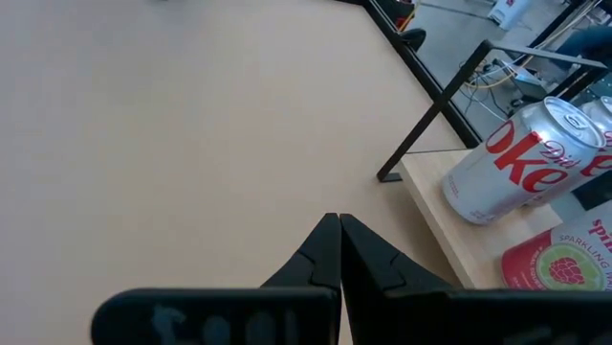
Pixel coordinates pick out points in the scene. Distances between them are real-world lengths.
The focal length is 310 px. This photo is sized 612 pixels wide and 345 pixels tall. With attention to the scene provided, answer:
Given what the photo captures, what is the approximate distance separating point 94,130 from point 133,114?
0.127 feet

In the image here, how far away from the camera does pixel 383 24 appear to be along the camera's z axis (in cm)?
64.7

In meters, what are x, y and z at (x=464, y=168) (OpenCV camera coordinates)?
(0.152, -0.006, 0.306)

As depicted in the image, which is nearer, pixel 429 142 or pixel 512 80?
pixel 429 142

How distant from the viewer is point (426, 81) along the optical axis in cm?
55.9

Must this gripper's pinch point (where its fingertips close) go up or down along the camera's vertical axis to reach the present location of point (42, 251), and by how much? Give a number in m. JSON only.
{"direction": "down", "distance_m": 0.033}

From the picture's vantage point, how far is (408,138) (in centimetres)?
32.5

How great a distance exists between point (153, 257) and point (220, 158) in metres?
0.11

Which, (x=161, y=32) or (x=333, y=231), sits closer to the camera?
(x=333, y=231)

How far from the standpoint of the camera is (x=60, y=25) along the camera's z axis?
34.4cm

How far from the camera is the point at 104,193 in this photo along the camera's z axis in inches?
9.59

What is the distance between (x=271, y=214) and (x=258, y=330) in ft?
0.83

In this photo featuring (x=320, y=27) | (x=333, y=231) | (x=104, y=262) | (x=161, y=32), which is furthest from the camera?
(x=320, y=27)

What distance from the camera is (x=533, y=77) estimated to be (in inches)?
120.75

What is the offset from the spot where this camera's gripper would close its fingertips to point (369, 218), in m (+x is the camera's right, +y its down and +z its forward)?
(0.052, 0.028, 0.222)

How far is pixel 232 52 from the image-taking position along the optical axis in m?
0.42

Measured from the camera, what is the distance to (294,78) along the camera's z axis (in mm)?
432

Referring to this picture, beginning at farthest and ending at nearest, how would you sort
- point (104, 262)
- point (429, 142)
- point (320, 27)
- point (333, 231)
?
point (320, 27)
point (429, 142)
point (104, 262)
point (333, 231)

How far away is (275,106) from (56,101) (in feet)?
0.71

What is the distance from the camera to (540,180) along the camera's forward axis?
0.830ft

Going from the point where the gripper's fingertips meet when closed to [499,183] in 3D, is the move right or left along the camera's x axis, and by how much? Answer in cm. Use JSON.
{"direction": "right", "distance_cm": 15.5}

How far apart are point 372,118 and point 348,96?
1.93 inches

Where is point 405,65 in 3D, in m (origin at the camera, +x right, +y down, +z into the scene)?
(0.182, -0.207, 0.591)

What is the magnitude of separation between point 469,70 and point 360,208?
16.6cm

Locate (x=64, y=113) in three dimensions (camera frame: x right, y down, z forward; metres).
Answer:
(-0.223, -0.055, 0.278)

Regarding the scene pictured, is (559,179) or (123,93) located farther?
(123,93)

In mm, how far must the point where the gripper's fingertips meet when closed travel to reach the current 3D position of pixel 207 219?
180
